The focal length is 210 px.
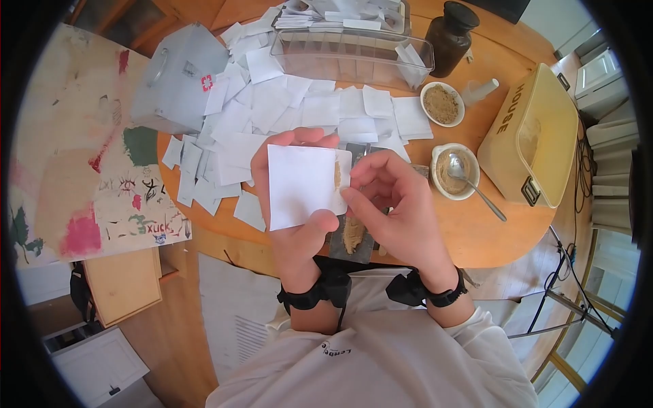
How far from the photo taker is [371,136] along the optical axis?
13.20 inches

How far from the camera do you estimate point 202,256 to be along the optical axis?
1.13 meters

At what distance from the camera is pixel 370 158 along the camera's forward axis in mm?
187

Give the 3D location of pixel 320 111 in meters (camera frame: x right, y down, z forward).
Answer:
(-0.009, -0.151, 0.346)

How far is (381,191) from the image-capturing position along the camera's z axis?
221 millimetres

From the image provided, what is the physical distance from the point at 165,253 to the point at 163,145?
1.23 meters

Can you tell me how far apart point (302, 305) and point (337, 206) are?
0.15 meters

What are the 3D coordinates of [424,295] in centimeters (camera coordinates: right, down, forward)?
(12.7, 12.5, 22.5)

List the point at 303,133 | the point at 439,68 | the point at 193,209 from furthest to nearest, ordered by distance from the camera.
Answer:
the point at 193,209
the point at 439,68
the point at 303,133

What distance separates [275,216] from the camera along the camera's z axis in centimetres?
15.4

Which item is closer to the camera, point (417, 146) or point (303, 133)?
point (303, 133)

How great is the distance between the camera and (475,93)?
0.878 feet

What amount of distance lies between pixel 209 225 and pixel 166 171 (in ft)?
0.69

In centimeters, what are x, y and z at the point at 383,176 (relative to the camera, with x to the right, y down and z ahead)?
(5.9, -2.1, 20.7)

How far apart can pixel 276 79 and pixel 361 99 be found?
170 mm

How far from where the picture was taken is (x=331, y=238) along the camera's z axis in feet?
0.94

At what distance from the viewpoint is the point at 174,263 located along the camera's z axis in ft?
3.85

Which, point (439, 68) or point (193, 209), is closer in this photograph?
point (439, 68)

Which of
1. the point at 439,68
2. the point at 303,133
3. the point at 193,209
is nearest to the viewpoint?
the point at 303,133

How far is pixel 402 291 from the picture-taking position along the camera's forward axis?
0.23 metres

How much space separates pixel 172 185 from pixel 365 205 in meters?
0.50

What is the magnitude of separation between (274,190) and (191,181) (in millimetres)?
376
